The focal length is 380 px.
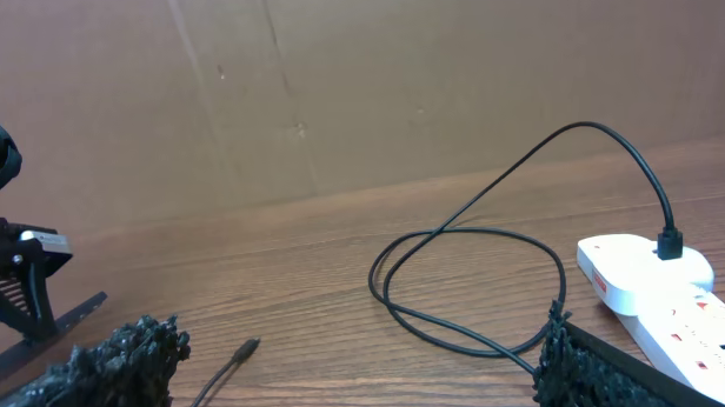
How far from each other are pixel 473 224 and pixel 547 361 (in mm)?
395

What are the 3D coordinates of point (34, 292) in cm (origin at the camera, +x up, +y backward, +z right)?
(-6.8, -28.9, -25.0)

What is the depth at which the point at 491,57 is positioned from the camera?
1.783 feet

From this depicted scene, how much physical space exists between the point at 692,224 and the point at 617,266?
182 mm

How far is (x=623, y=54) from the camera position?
52.5cm

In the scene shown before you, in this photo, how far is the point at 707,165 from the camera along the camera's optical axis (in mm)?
488

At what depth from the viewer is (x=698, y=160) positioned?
0.502 meters

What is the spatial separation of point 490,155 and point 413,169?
0.122 metres

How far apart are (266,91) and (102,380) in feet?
1.898

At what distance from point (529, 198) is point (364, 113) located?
0.272m

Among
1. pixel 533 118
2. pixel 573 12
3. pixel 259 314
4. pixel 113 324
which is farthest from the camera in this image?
pixel 533 118

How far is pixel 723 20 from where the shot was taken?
49.8 cm

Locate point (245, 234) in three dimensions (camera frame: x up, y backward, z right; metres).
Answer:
(-0.048, -0.587, -0.180)

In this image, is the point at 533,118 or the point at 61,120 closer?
the point at 533,118

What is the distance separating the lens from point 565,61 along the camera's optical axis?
1.759 ft

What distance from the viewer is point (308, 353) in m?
0.344

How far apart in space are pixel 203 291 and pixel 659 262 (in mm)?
460

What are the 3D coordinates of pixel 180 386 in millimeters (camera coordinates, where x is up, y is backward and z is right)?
(-164, -340, -162)

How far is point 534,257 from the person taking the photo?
39.8 centimetres

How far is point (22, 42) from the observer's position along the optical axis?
0.605 meters

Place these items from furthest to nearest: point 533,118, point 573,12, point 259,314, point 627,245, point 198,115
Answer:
point 198,115, point 533,118, point 573,12, point 259,314, point 627,245

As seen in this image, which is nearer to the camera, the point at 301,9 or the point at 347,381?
the point at 347,381
